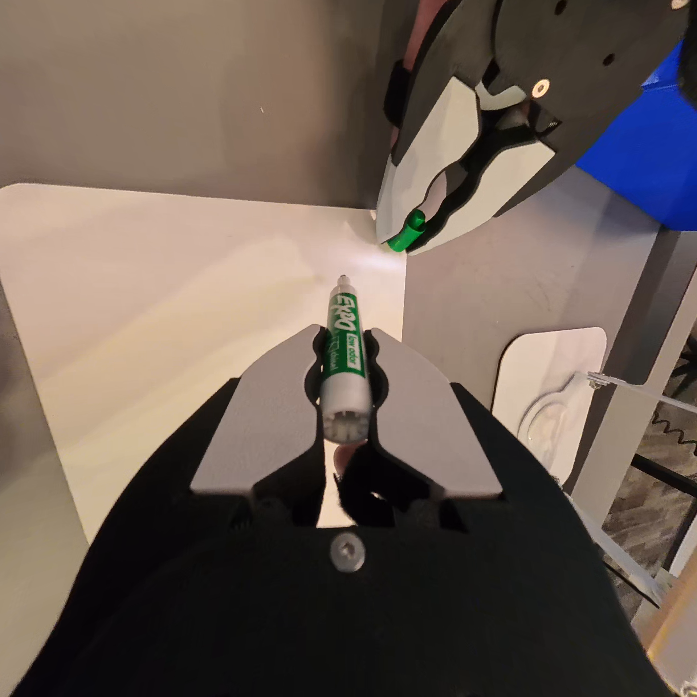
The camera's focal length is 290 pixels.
Q1. The point at 650,98 is it farther from camera than the white dry-erase marker at pixel 343,362?
A) Yes B) No
A1. A

Q2. The point at 314,392 is it farther from camera than the point at 436,159?
A) No B) Yes
A2. A

Q3. The point at 282,384 is it farther from camera than the point at 625,112?
A) Yes B) No
A3. B

Q4. The point at 149,492 is it farther from camera than the point at 506,180?
A) No B) Yes
A4. A

Q5. How far is the point at 625,112 from the white dry-erase marker at pixel 343,362?
A) 50.5 centimeters B) 12.3 centimeters C) 25.0 centimeters
A5. C

Q6. dist the point at 650,98 to the point at 506,180?
A) 18.6 centimeters B) 10.9 centimeters
A6. B

